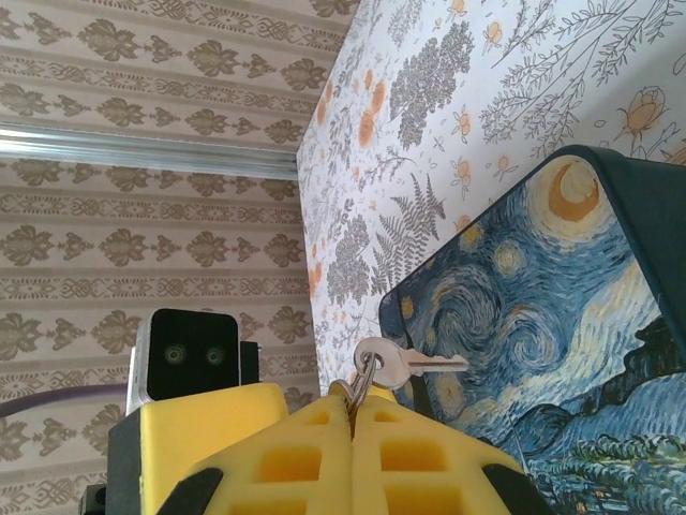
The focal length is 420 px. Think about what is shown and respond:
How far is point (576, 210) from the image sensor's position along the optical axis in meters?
0.139

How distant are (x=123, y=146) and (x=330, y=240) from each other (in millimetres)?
432

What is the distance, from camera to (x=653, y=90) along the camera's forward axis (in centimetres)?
18.8

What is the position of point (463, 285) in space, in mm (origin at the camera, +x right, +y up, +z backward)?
(55, -13, -195)

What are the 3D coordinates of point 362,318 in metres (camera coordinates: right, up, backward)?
(0.019, -0.070, -0.486)

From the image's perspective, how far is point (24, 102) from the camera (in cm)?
63.5

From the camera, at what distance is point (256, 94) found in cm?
68.5

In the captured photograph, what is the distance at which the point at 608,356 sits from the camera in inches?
5.08

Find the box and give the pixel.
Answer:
[536, 311]

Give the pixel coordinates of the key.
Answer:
(420, 365)

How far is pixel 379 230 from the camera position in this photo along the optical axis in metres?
0.449

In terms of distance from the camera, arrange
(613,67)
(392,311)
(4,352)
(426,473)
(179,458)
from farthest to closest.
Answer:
(4,352), (392,311), (613,67), (179,458), (426,473)

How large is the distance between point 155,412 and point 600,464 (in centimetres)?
13.3

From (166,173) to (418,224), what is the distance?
0.572m

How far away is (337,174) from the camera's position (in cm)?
57.4

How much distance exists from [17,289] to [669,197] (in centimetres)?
77.3

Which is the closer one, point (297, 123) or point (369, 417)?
point (369, 417)

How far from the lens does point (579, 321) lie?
138mm

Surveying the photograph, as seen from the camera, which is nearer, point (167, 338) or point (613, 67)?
point (167, 338)
